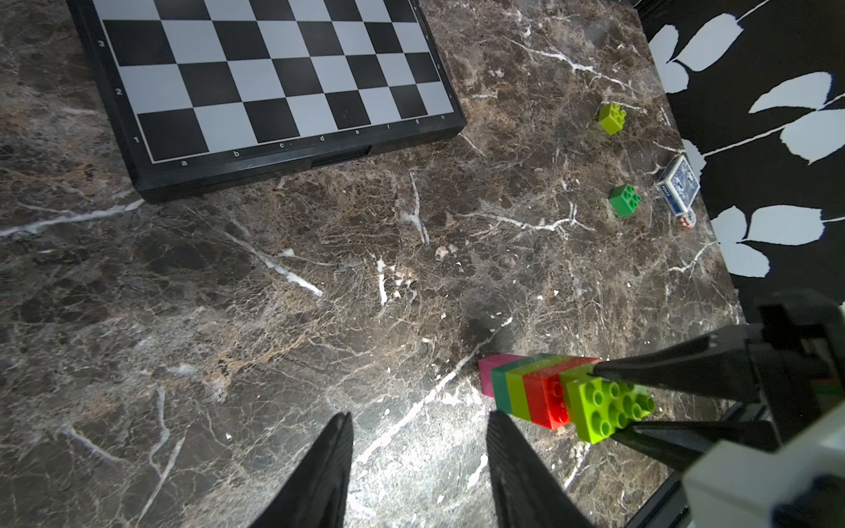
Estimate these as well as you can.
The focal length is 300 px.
To open up space between the gripper and the green toy block at 603,404, which way should the gripper move sideways?
left
The lime green block at 515,375 left of the hand? Reply YES or NO.
NO
